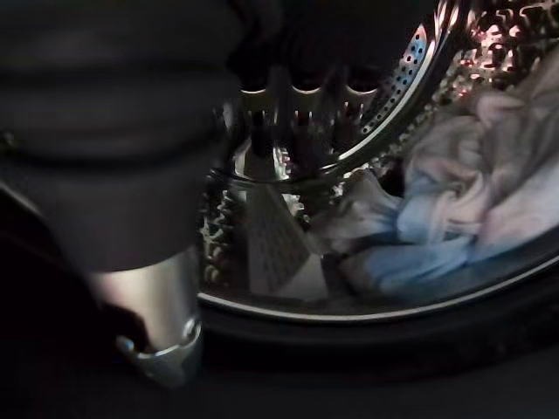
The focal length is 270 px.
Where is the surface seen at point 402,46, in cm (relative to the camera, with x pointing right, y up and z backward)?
(4.5, 5.9, -9.2)

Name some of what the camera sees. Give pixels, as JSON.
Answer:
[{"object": "perforated steel drum", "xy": [410, 70]}]

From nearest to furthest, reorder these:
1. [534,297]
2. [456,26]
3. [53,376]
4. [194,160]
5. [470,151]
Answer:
[194,160] < [53,376] < [534,297] < [470,151] < [456,26]

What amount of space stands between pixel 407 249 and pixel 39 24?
0.231 m

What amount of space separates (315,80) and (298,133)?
35 millimetres

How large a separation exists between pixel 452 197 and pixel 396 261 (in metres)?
0.061

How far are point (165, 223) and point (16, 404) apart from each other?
0.109 meters

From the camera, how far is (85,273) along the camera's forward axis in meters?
0.067

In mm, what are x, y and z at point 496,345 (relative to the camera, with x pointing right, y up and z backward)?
(115, -61, -137)

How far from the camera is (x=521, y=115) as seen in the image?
0.763ft

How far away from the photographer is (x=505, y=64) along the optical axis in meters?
0.351

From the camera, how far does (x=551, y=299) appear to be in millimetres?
145

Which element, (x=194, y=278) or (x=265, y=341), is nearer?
(x=194, y=278)

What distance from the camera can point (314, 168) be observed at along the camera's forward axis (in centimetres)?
46.2

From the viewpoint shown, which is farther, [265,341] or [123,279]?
[265,341]

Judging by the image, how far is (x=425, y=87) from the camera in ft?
1.542

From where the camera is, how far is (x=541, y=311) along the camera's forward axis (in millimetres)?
143

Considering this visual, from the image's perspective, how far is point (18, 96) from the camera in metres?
0.044
